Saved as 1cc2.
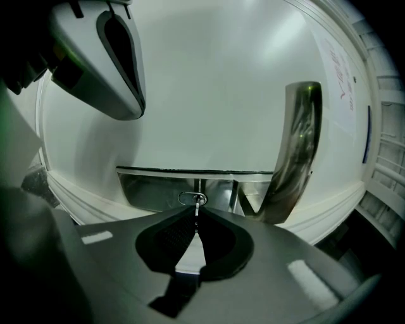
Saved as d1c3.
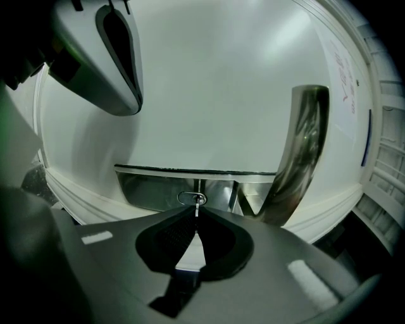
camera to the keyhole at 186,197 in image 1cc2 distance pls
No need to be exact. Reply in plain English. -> Approximately 127 millimetres.
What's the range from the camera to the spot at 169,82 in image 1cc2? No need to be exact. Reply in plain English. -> Roughly 93 millimetres from the viewpoint.
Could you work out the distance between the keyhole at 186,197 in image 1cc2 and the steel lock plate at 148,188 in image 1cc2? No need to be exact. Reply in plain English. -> Best guess: 57 millimetres.
